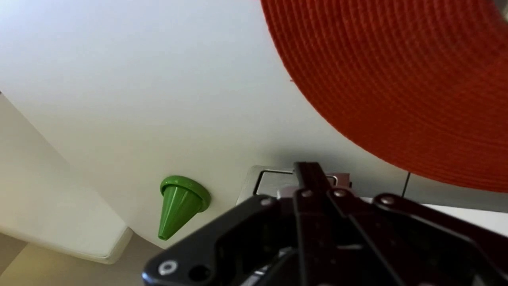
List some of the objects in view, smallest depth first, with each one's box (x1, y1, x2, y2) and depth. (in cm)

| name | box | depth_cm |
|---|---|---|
| red round woven placemat | [262, 0, 508, 192] | 19.4 |
| green plastic cone | [158, 176, 211, 240] | 36.5 |

